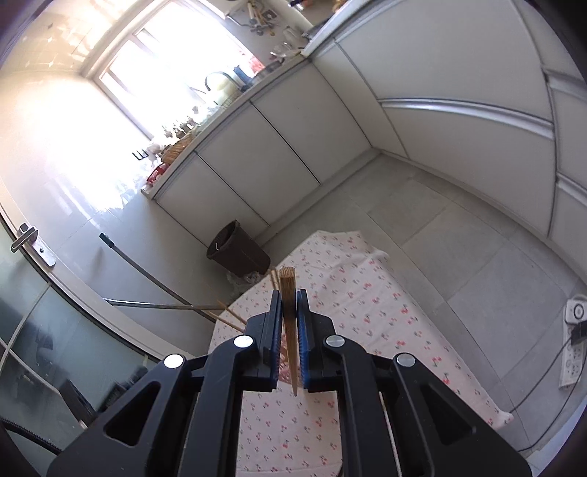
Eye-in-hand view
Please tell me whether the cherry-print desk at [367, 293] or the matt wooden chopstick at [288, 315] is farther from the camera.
The cherry-print desk

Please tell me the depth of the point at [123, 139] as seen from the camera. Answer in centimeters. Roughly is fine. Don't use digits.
One hundred twenty centimetres

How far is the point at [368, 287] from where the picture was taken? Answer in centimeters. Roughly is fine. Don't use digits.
Forty-five centimetres

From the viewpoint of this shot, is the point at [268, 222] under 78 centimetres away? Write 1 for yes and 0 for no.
0

